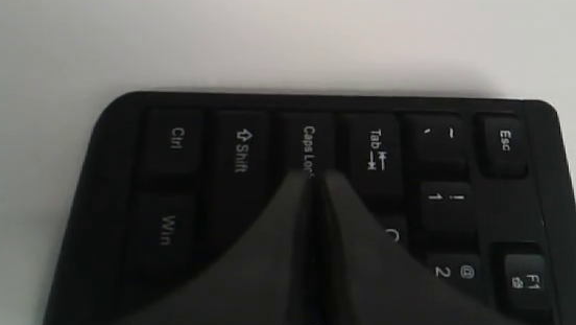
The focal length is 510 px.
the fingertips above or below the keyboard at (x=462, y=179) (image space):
Below.
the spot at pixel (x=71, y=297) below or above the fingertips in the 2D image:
Below.
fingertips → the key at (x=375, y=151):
1.4 inches.
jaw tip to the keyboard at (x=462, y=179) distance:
2.0 inches.
